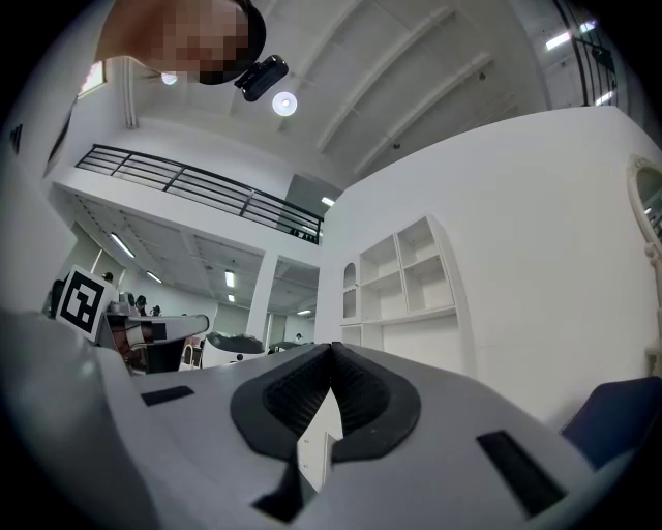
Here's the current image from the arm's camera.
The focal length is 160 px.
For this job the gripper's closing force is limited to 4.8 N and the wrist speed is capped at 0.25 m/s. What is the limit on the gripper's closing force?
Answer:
4.8 N
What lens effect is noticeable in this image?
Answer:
Wide fisheye distortion with dark corners
Quick check: how far is pixel (419, 187) from the shelves located at (404, 276)? Give it in cm. Return JSON.
Answer:
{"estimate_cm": 96.6}
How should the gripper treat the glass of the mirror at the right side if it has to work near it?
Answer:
Move slowly and avoid knocking or pressing on the glass, since it could crack.
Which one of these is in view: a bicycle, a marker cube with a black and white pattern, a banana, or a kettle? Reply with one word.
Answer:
Cube
Which is nearer to the camera, would you say: pixel (365, 267) or pixel (227, 346)? Return JSON.
Answer:
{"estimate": "pixel (227, 346)"}
